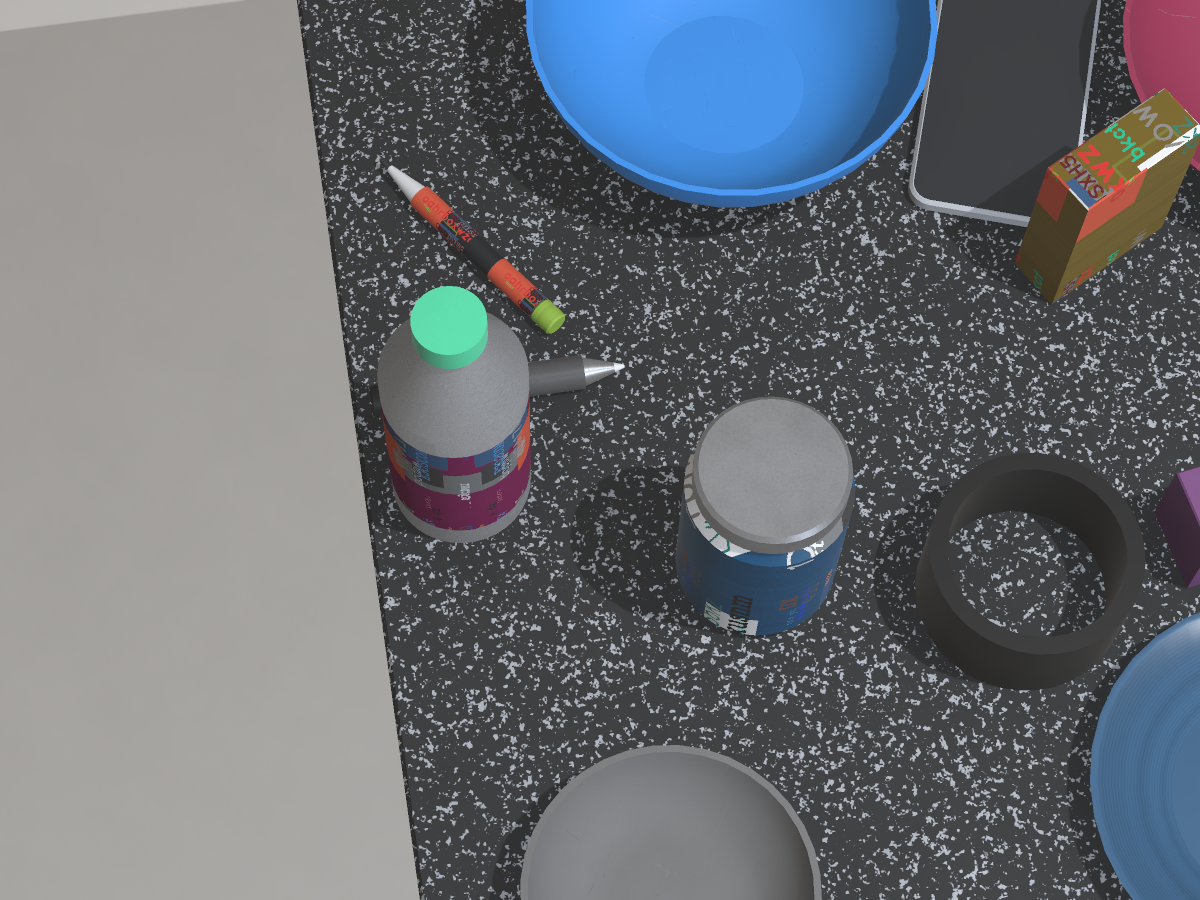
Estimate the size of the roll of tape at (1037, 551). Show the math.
Real size ≈ 10.2 cm
Endpoints: (975, 677), (1081, 465)
Size in pixels = sqrt((1081 - 975)^2 + (677 - 465)^2) = 237 px
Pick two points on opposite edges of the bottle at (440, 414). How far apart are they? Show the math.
Real size ≈ 6.0 cm
Endpoints: (382, 417), (529, 411)
Size in pixels = sqrt((529 - 382)^2 + (417 - 411)^2) = 147 px
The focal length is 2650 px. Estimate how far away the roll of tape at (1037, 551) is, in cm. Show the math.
Distance = focal length * real size / size in pixels = 2650 * 10.2 / 237 = 114.1 cm
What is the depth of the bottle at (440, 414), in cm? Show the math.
Distance = focal length * real size / size in pixels = 2650 * 6.0 / 147 = 108.2 cm
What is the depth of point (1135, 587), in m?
1.113
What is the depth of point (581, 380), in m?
1.186
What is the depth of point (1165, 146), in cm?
114.8
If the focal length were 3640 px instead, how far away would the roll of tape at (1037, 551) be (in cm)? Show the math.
Distance = focal length * real size / size in pixels = 3640 * 10.2 / 237 = 156.7 cm
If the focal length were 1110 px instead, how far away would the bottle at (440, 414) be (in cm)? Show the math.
Distance = focal length * real size / size in pixels = 1110 * 6.0 / 147 = 45.3 cm
